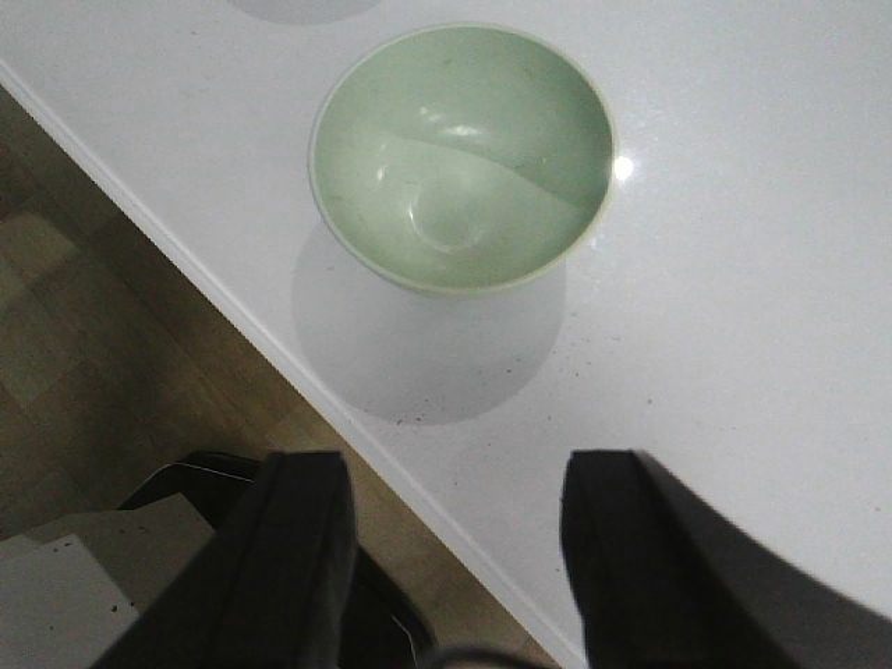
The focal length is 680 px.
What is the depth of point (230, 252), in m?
0.354
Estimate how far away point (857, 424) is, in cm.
31.7
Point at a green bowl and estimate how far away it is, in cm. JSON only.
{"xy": [463, 145], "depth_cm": 35.6}
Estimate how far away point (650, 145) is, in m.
0.366
